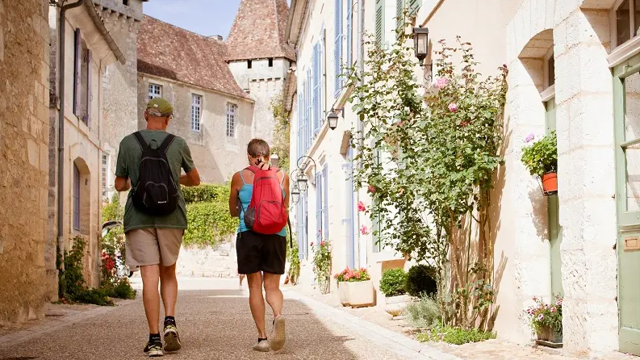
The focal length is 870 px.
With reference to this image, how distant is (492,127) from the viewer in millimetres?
6866

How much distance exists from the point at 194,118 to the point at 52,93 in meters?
30.5

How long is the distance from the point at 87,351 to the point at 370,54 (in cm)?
358

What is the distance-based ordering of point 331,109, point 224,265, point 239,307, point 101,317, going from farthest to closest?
point 224,265, point 331,109, point 239,307, point 101,317

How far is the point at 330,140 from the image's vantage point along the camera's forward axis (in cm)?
1578

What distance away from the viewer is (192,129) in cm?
4238

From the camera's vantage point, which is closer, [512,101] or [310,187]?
[512,101]

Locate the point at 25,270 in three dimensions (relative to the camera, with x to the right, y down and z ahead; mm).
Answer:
(-2781, 849, 8200)

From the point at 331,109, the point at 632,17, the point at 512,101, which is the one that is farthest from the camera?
the point at 331,109

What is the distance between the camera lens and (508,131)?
6636mm

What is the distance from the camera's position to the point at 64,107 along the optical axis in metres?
12.7

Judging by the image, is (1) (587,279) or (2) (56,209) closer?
(1) (587,279)

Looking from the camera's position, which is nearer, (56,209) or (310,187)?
(56,209)

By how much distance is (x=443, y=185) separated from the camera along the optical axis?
666cm

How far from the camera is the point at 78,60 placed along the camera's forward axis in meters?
14.1

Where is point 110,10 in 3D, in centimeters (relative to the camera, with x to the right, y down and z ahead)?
(-921, -742, 3832)

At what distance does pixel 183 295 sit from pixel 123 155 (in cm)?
1140

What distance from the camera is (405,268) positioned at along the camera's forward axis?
10194 mm

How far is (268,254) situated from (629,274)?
2.17 metres

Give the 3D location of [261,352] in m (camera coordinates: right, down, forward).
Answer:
(-0.37, 1.11, 5.60)

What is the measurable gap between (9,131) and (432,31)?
13.4ft

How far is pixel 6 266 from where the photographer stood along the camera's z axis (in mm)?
7581

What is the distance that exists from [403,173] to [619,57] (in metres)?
2.27
